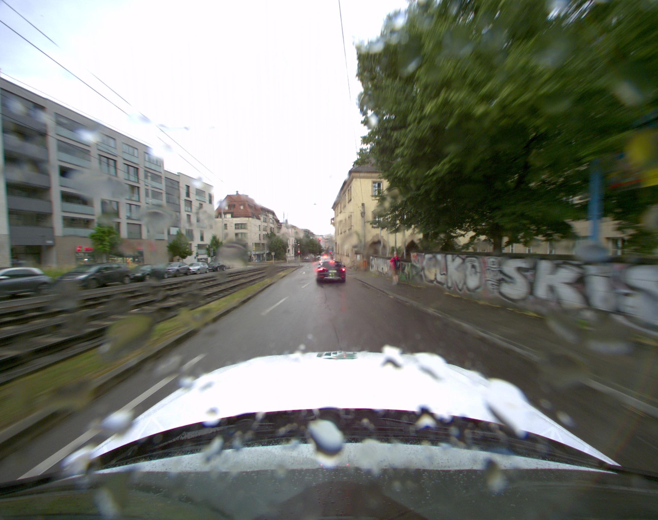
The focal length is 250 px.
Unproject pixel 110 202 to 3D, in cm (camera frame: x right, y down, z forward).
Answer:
(-3100, -765, 3423)

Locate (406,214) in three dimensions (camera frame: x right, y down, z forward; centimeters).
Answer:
(446, -267, 1515)

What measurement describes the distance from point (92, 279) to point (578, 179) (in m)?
23.7

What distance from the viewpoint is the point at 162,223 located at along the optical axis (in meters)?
42.6

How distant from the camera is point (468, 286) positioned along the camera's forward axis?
27.5ft

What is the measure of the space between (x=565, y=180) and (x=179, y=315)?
441 inches

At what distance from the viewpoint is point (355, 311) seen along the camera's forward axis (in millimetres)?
7487

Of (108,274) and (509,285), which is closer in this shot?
(509,285)

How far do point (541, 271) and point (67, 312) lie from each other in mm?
13202

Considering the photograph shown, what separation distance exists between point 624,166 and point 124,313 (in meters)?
13.3

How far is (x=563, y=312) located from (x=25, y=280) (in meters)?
21.1

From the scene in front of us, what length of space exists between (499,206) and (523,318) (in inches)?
131

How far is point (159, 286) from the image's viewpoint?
1543 cm

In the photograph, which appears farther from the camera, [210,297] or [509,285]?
[210,297]

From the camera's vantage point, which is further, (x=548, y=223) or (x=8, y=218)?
(x=8, y=218)

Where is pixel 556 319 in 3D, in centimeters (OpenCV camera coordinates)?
(481, 130, 531)

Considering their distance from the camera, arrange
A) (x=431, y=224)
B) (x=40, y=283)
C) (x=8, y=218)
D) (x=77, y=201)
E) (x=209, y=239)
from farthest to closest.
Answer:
(x=209, y=239) → (x=77, y=201) → (x=8, y=218) → (x=40, y=283) → (x=431, y=224)

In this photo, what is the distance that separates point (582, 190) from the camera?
664cm

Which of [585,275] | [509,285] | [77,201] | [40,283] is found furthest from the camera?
[77,201]

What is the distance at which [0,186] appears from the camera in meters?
23.5

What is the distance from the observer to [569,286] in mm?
5099

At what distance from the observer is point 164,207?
142 feet

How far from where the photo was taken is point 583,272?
481cm
